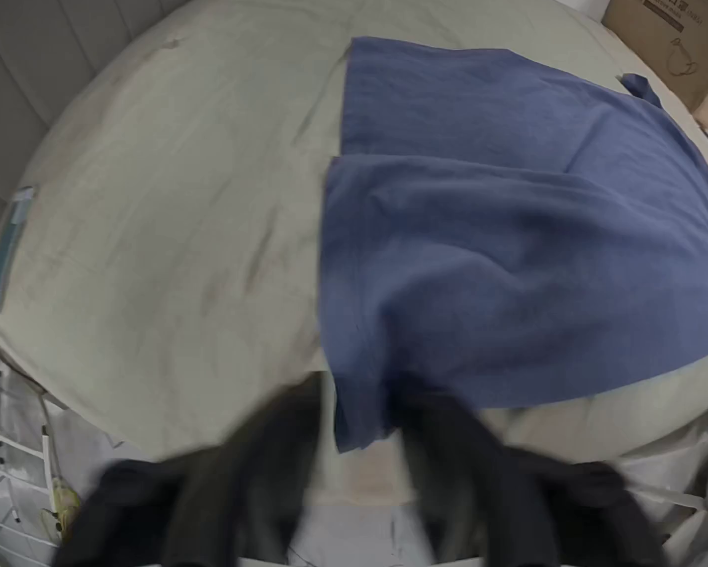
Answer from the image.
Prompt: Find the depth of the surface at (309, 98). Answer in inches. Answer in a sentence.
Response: The scene depth at the surface at (309, 98) is 7.8 in.

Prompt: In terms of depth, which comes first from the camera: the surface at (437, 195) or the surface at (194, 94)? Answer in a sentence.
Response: Measured from the camera, the closer of the surface at (437, 195) and the surface at (194, 94) is the surface at (437, 195).

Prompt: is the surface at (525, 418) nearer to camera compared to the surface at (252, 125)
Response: Yes

